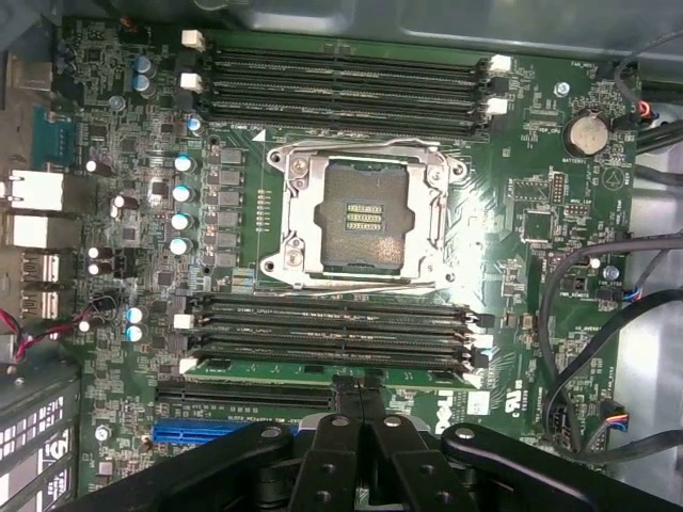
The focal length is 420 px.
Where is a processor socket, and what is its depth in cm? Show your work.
Position in the image: (364, 205)
Opposite edges: (363, 144), (363, 284)
Size in pixels = 284 - 144 = 140 px
True size ≈ 7.2 cm
Distance from the camera = focal length · true size / size in pixels = 420 · 7.2 / 140 = 21.6 cm
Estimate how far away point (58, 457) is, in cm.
20.5
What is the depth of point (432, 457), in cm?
8.5
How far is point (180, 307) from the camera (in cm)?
20.0
